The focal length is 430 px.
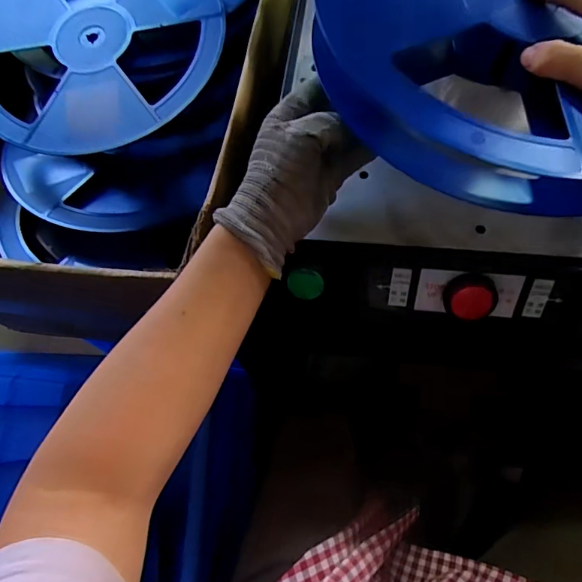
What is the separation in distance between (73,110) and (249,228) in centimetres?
36.8

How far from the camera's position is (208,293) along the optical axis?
0.29 metres

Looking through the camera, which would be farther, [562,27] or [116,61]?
[116,61]

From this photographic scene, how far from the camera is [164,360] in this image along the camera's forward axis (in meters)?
0.27

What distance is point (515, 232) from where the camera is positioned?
350 millimetres

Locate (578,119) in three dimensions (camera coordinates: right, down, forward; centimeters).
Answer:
(18.3, -10.9, 27.2)

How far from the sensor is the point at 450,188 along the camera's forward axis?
30.0cm

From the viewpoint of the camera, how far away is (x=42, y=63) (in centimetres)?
57.4

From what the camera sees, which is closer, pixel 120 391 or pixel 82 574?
pixel 82 574

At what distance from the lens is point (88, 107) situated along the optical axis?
0.53 meters

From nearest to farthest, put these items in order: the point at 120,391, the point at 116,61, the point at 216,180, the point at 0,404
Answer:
the point at 120,391 < the point at 216,180 < the point at 116,61 < the point at 0,404

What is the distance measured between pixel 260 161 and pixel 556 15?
242 mm

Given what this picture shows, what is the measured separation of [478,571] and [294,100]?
57.7 cm

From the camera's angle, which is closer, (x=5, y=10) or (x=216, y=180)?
(x=216, y=180)

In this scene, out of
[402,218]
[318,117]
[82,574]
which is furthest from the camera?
[402,218]

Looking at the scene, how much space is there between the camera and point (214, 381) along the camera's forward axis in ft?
0.98

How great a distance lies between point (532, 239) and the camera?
13.67 inches

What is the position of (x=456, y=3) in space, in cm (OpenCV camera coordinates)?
(12.1, -20.8, 31.9)

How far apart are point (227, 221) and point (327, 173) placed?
0.311 ft

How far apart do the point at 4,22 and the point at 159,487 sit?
62.1 cm

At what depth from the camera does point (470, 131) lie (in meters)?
0.27

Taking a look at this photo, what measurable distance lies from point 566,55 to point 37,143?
52.2 cm

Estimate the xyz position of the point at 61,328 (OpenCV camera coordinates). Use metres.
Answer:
(-0.353, 0.059, 0.688)
